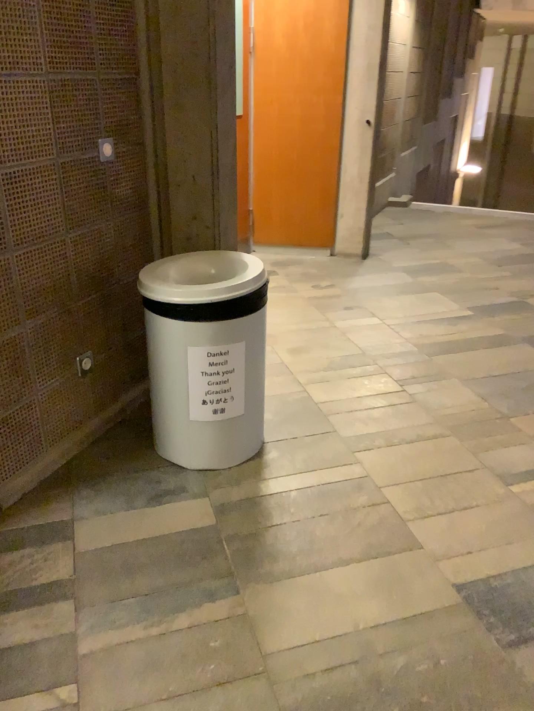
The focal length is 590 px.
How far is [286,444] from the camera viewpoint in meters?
2.38

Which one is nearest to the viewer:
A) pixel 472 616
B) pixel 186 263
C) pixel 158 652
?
pixel 158 652

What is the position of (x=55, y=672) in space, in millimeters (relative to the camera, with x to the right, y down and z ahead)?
(-521, 806, 1469)

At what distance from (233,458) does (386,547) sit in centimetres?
65

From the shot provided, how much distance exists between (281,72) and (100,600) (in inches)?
151

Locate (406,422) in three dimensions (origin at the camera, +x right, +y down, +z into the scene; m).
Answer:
(0.60, 0.32, 2.53)

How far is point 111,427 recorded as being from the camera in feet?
8.05

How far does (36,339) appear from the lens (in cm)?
201

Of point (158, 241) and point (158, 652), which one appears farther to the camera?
point (158, 241)

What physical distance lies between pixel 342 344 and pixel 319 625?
6.05ft

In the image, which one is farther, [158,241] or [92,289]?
[158,241]

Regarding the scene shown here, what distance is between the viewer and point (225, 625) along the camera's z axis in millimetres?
1593

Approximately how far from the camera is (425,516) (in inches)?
78.4

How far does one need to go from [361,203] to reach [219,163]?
2.41 m

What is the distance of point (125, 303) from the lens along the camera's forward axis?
2447 mm

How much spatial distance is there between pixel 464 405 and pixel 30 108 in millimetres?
2069

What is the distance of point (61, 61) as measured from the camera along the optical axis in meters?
1.89

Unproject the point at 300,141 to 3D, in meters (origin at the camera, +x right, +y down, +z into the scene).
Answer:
(0.26, -1.57, 4.50)

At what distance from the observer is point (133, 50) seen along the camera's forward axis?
7.22ft

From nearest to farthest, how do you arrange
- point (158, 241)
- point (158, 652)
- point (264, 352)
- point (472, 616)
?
point (158, 652) < point (472, 616) < point (158, 241) < point (264, 352)

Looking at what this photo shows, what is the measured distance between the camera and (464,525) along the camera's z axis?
1.95 m

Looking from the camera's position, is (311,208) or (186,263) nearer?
(186,263)

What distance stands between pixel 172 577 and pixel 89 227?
1242mm
